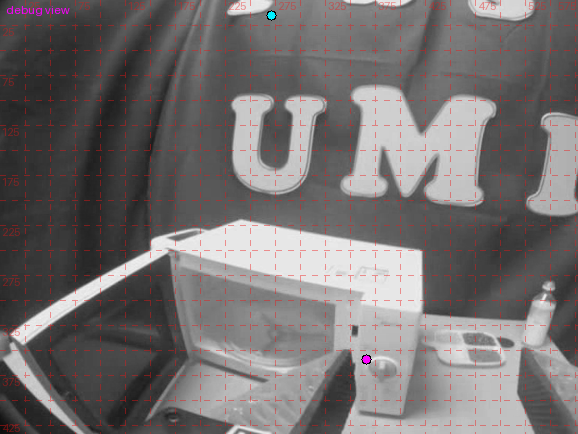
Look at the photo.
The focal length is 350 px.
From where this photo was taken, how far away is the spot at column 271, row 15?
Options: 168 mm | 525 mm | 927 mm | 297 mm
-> 927 mm
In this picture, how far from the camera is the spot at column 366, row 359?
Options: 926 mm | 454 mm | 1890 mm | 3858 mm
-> 454 mm
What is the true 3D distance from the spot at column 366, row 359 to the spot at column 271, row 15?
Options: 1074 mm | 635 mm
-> 1074 mm
